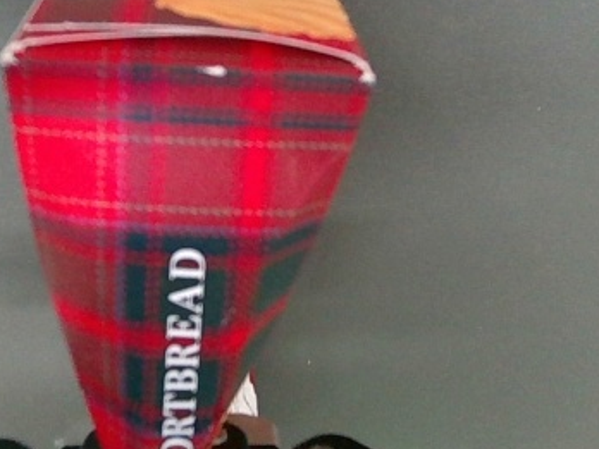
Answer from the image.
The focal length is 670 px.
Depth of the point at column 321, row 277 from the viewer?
234 millimetres
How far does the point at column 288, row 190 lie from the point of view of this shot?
76 millimetres
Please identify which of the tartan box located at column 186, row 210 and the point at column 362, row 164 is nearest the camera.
the tartan box located at column 186, row 210
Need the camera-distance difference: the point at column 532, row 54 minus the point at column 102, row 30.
127 millimetres
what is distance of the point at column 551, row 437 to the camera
308 millimetres
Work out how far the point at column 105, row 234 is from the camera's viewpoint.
74 millimetres
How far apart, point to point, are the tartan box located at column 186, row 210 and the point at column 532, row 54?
154 millimetres
